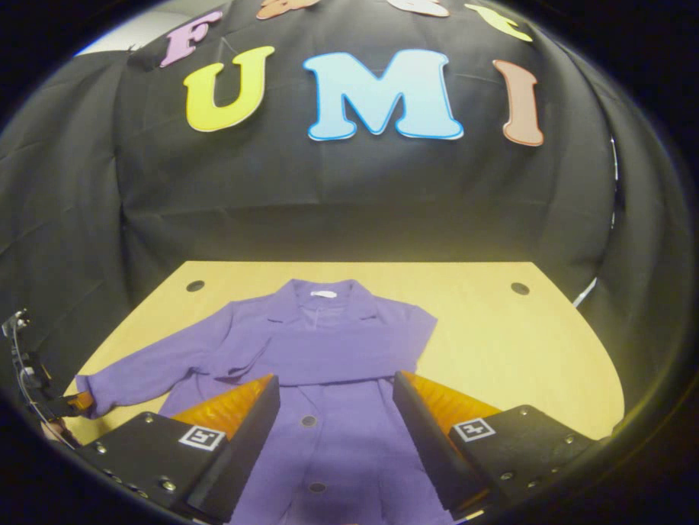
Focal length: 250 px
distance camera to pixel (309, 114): 489 millimetres
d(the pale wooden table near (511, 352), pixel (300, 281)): 473 millimetres
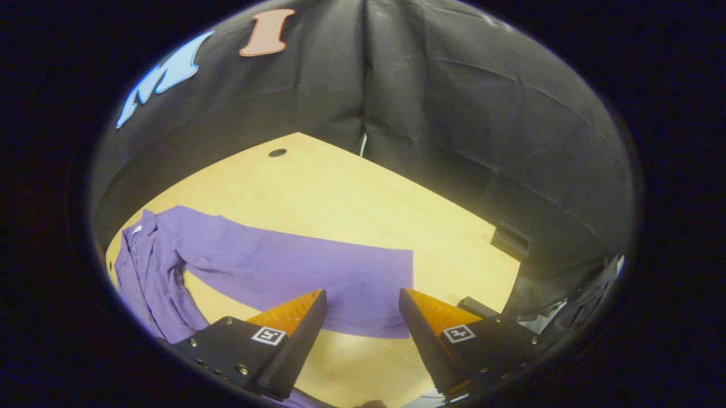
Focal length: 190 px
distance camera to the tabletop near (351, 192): 316 millimetres
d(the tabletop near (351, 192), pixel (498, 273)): 286 millimetres
